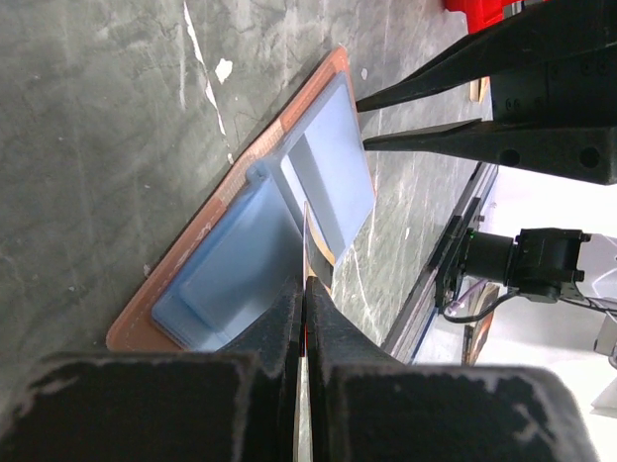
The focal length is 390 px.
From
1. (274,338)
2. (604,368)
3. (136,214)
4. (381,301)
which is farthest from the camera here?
(604,368)

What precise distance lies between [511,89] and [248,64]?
138mm

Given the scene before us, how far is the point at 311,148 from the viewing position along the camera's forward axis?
0.556 feet

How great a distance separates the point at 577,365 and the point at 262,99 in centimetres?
125.1

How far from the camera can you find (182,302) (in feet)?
0.41

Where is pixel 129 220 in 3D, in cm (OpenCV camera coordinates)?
(-5.3, -0.3, 11.4)

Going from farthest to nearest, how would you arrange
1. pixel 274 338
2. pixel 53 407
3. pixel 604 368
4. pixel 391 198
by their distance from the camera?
pixel 604 368 > pixel 391 198 > pixel 274 338 > pixel 53 407

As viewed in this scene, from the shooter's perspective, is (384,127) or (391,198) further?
(391,198)

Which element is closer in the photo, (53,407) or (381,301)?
(53,407)

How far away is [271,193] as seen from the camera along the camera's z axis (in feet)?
0.49

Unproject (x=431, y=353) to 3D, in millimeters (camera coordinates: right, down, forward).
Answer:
(164, 164, 514)

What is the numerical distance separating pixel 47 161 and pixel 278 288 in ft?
0.31

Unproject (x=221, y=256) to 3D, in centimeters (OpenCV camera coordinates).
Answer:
(-3.0, 0.9, 13.5)

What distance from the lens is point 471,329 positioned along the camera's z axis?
2.693ft

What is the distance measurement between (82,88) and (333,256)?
14.5 cm

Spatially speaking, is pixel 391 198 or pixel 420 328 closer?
pixel 391 198

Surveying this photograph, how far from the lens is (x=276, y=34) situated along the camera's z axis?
0.504 ft

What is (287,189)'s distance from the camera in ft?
0.53

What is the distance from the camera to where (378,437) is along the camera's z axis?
1.16 inches

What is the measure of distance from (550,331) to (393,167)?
105.8 cm

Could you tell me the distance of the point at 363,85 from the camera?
0.23 meters

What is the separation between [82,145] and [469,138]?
0.15m

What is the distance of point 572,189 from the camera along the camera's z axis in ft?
2.28
